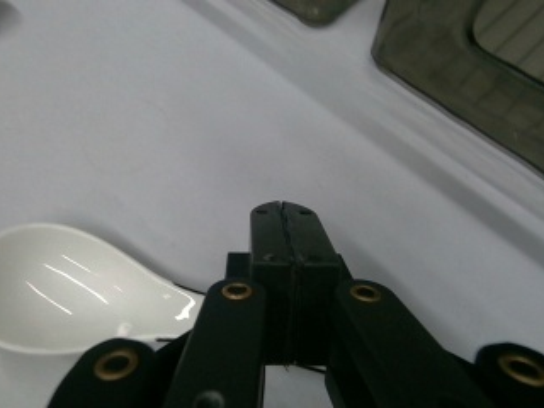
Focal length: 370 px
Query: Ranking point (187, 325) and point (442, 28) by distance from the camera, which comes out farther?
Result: Point (442, 28) is further away.
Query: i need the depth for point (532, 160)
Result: I'd say 14.0 centimetres.
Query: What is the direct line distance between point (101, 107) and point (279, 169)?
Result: Around 8.9 centimetres.
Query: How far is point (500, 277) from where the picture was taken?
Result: 12.9 centimetres or so.
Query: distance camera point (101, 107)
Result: 16.4 centimetres from the camera.
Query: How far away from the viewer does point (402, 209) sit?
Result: Roughly 14.0 centimetres from the viewpoint.
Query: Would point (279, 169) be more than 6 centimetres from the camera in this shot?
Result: Yes
